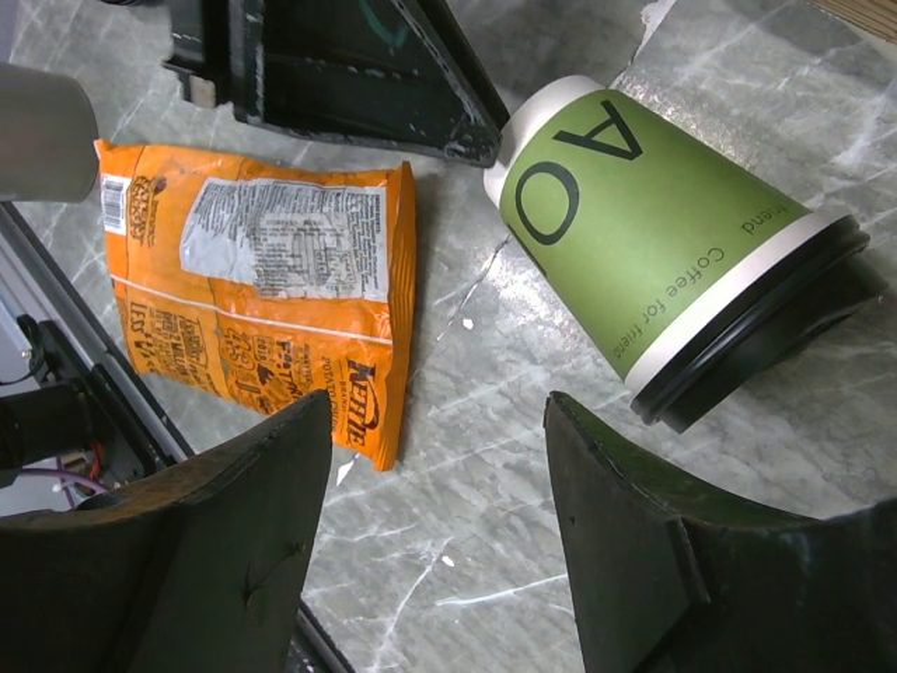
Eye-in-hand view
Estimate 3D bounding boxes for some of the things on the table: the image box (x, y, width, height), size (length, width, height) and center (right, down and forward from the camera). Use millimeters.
green coffee cup: [484, 76, 400, 356], [116, 69, 93], [71, -39, 190] mm

